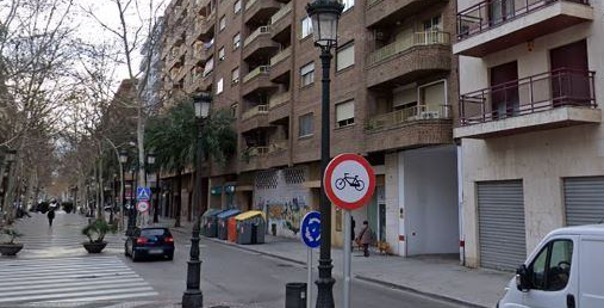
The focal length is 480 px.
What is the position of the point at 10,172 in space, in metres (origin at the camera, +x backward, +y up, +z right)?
(-34.30, -1.37, -21.61)

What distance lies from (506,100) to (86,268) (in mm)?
14918

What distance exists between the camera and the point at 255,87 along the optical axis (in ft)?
108

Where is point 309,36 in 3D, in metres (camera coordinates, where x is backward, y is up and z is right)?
(-26.24, 6.14, 0.29)

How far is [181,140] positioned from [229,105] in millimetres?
4916

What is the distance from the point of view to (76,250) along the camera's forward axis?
71.9ft

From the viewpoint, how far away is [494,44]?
15949 mm

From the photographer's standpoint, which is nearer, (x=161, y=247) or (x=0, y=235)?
(x=161, y=247)

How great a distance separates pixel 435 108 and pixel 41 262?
629 inches

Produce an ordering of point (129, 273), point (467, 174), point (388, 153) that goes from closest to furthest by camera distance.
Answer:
1. point (129, 273)
2. point (467, 174)
3. point (388, 153)

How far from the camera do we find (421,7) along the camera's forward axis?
2039 centimetres

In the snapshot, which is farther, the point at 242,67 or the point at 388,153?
the point at 242,67

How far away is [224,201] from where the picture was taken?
129ft

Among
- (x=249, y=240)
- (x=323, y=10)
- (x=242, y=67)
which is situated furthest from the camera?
(x=242, y=67)

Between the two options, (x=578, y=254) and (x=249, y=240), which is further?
(x=249, y=240)

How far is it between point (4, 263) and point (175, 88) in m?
21.7

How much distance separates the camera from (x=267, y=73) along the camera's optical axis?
31740 mm

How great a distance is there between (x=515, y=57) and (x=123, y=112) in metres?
27.1

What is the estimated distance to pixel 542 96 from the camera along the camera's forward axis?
14749 millimetres

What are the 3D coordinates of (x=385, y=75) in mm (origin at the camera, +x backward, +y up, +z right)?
(-20489, 3151, 3359)

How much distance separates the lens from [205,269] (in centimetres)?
1603

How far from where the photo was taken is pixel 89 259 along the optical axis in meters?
18.3

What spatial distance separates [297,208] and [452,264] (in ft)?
40.3
